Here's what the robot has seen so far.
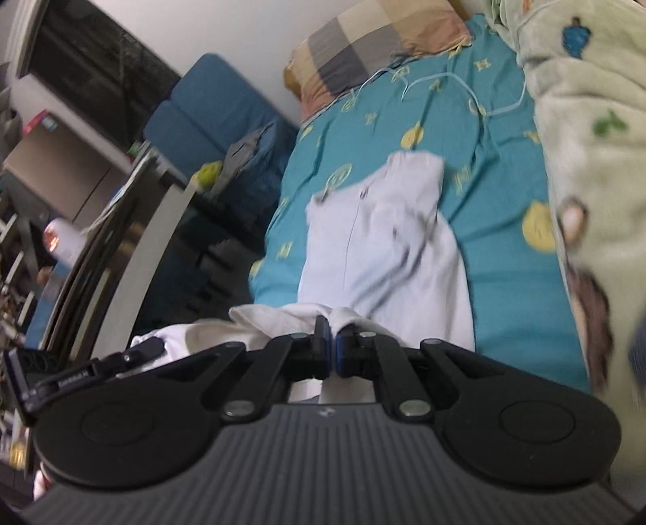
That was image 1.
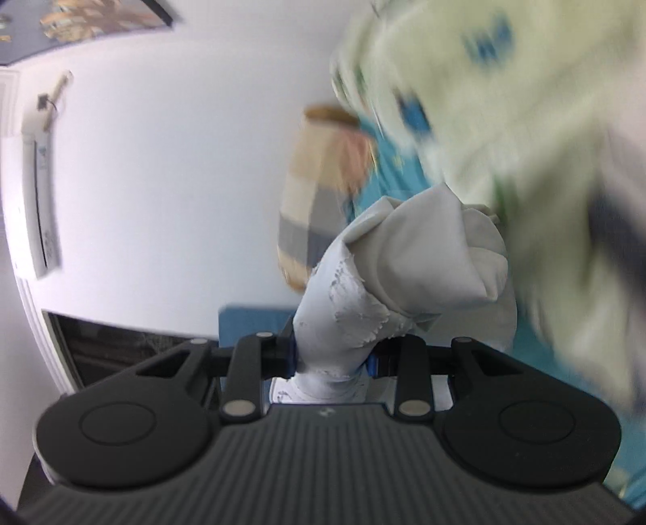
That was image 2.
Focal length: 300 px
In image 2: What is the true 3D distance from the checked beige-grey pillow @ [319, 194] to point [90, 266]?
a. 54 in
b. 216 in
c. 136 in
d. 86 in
a
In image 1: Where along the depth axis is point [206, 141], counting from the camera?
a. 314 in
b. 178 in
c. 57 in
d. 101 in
c
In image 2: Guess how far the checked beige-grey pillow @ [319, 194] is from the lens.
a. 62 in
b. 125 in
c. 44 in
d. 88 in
c
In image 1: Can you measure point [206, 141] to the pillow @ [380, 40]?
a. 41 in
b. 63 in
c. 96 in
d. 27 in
a
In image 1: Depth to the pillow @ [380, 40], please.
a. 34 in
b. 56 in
a
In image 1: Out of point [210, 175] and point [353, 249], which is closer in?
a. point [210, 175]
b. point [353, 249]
b
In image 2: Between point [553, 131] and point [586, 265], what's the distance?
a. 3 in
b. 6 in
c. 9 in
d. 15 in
a
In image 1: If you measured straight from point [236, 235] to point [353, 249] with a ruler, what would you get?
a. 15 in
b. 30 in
b
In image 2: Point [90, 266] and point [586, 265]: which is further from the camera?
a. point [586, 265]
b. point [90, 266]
b
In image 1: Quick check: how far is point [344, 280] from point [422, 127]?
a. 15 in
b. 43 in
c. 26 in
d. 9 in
a
